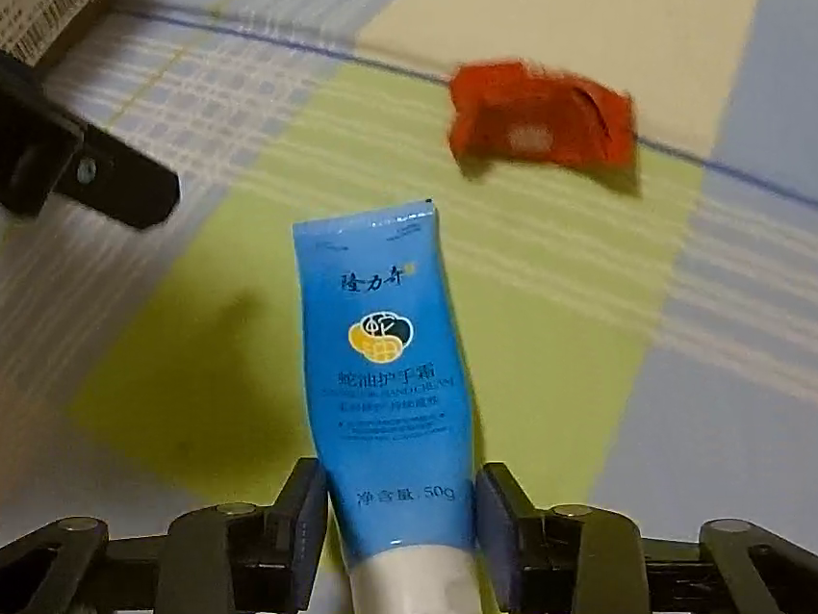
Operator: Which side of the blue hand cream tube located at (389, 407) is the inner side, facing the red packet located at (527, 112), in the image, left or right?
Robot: right
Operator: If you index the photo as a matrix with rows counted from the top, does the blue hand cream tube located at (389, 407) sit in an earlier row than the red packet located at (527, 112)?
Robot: no
